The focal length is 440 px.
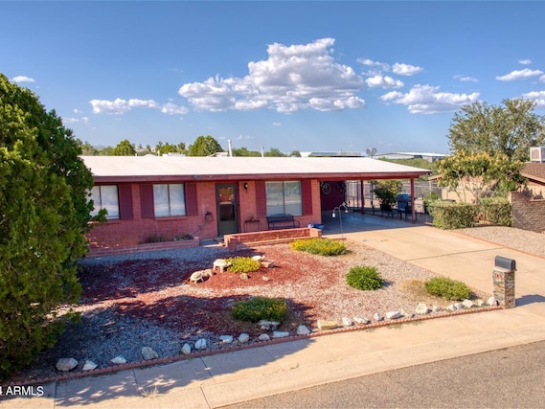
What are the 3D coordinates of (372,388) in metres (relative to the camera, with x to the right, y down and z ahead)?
(1.26, 2.33, 5.53)

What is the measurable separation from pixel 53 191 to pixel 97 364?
8.01 ft

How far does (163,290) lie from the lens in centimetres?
950

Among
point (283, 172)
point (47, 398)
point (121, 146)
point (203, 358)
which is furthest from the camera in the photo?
point (121, 146)

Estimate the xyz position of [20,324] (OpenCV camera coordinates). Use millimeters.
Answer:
(-3102, 1475, 5479)

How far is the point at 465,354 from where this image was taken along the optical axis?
6.54m

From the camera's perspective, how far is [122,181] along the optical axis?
46.3ft

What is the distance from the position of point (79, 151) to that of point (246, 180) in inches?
317

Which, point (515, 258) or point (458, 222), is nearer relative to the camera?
point (515, 258)

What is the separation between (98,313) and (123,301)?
29.7 inches

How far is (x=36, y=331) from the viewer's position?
222 inches

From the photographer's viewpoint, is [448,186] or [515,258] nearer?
[515,258]

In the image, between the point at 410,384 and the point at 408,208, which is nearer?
the point at 410,384

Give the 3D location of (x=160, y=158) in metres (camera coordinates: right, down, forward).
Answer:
(-4.76, -1.95, 18.77)

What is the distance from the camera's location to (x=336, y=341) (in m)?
7.01

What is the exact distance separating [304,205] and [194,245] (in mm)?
5481

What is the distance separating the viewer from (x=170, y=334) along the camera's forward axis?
23.3 ft

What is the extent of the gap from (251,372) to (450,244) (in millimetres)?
11402

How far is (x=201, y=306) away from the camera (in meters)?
8.44

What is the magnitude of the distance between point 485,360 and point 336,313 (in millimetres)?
2692

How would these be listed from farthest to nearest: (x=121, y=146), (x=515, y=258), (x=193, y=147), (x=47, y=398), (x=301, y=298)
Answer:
1. (x=193, y=147)
2. (x=121, y=146)
3. (x=515, y=258)
4. (x=301, y=298)
5. (x=47, y=398)

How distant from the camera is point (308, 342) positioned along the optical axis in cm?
696

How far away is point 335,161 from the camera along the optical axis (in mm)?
22447
